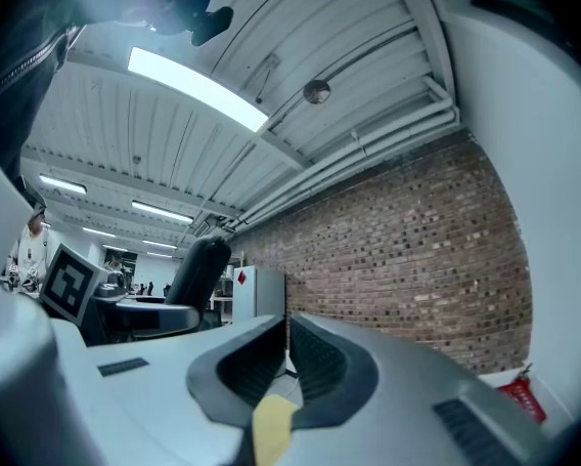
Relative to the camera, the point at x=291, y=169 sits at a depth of 218.7 centimetres.
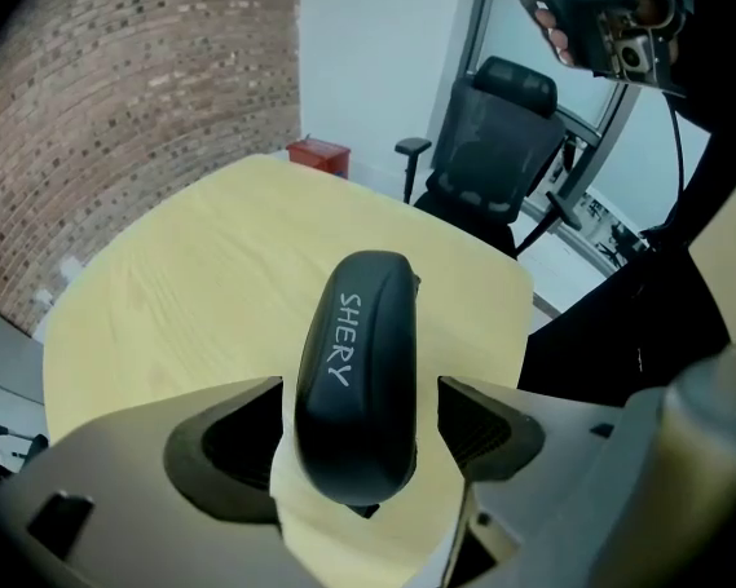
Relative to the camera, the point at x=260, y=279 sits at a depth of 18.7 centimetres.
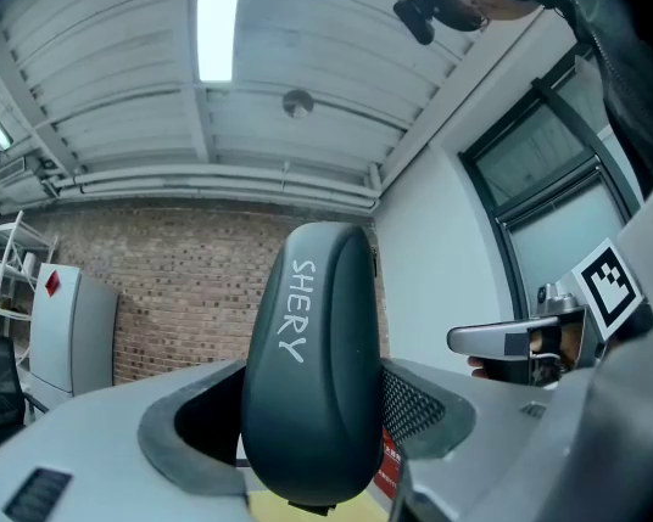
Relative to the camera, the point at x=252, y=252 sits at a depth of 163.8 centimetres.
